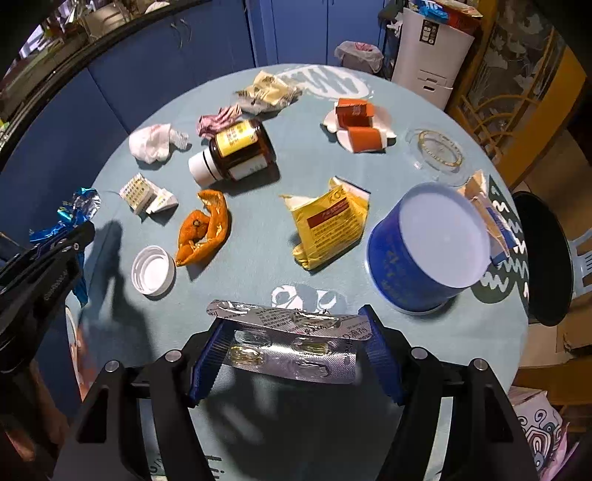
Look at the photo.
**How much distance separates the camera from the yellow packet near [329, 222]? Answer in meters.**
0.140 m

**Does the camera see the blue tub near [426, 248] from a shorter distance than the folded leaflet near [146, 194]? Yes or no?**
yes

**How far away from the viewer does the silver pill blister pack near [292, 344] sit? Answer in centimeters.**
10.8 cm

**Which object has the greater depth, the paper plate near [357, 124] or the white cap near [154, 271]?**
the paper plate

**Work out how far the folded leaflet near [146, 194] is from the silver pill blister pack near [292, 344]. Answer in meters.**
0.183 m

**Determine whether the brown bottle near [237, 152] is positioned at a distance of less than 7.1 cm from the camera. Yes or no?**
no

